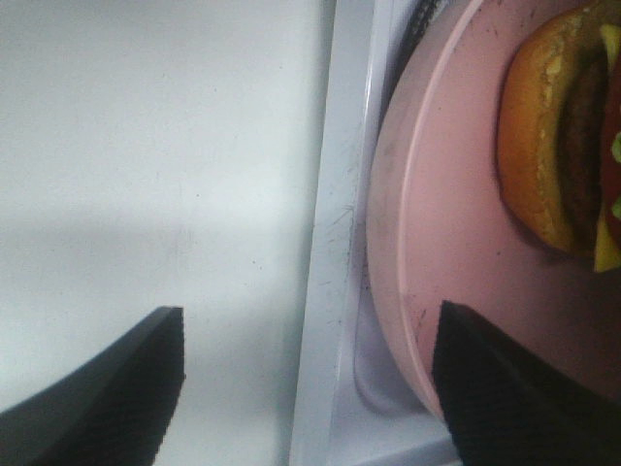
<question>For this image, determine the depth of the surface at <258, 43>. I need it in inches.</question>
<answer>8.2 in</answer>
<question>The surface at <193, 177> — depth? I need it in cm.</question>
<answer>20.3 cm</answer>
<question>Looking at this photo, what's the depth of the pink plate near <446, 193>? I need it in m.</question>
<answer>0.207 m</answer>
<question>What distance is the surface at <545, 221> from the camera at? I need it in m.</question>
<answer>0.207 m</answer>
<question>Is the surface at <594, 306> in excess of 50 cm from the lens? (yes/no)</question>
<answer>no</answer>
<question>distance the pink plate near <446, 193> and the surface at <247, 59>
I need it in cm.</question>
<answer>10.2 cm</answer>
